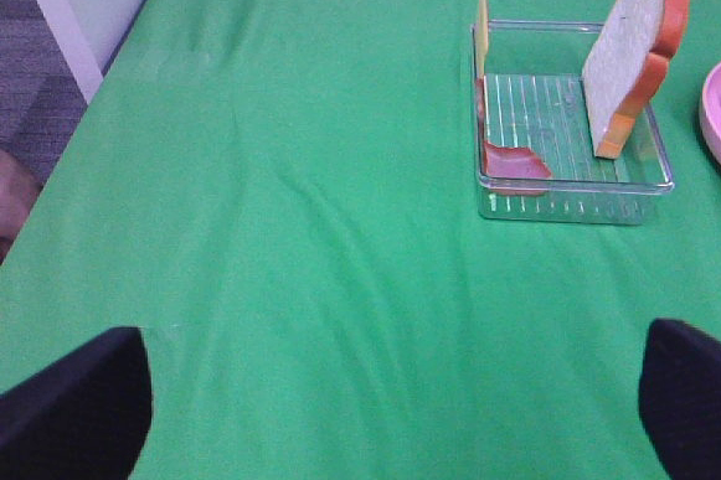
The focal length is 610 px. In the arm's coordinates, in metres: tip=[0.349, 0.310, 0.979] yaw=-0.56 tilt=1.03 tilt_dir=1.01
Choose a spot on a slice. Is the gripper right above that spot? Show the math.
Slice: pixel (624, 71)
Going straight down, the gripper lands: below the image
Gap right in the image ≈ 0.176 m
Gap up in the image ≈ 0.314 m
Image right, in the arm's axes = (cos(yaw), sin(yaw)) = (cos(-0.56), sin(-0.56)) = (0.847, -0.531)
Image up, in the arm's axes = (-sin(yaw), cos(yaw)) = (0.531, 0.847)
Move = gap right · image right + gap up · image up = 0.176 · (0.847, -0.531) + 0.314 · (0.531, 0.847) = (0.316, 0.173) m
Goal = tip + move = (0.349, 0.310) + (0.316, 0.173) = (0.665, 0.483) m
Length of the move = √(0.316² + 0.173²) = 0.360 m
Lined up (within 0.02 m)? 0.360 ≥ 0.02, so no
